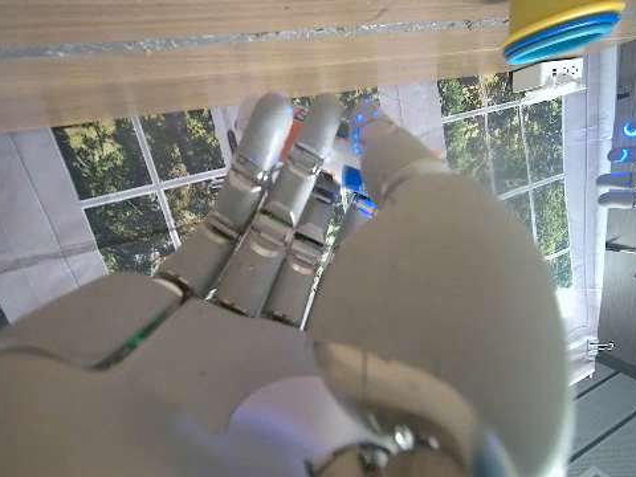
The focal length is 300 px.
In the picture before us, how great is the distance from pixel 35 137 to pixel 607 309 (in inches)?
107.28

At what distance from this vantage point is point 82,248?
50.1cm

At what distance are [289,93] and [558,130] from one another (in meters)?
0.761

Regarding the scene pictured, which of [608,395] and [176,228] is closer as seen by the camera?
[176,228]

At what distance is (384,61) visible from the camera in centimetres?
44.6

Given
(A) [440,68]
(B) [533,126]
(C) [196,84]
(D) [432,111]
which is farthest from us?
(B) [533,126]

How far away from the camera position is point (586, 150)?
2.679 feet

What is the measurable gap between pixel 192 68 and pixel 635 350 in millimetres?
2640

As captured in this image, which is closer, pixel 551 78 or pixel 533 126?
pixel 551 78

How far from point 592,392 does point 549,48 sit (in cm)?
233.9

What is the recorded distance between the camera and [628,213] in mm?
1687

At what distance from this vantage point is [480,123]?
0.721 metres

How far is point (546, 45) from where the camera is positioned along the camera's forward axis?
0.866 feet

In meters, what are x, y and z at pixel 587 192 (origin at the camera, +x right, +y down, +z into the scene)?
(0.770, -0.119, 0.845)

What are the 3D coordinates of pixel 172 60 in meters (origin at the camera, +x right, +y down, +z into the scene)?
(-0.145, -0.165, 0.303)

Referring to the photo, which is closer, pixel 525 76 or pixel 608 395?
pixel 525 76

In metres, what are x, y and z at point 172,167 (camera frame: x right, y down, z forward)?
(-0.254, -0.114, 0.524)

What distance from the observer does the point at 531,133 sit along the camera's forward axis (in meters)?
0.782

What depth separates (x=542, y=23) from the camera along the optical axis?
253 millimetres

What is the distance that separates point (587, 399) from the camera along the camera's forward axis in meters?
1.745

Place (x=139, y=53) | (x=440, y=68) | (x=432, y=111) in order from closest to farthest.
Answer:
(x=139, y=53) < (x=440, y=68) < (x=432, y=111)

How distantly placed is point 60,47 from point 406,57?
0.408 metres

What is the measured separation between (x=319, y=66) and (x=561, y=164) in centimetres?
79.5
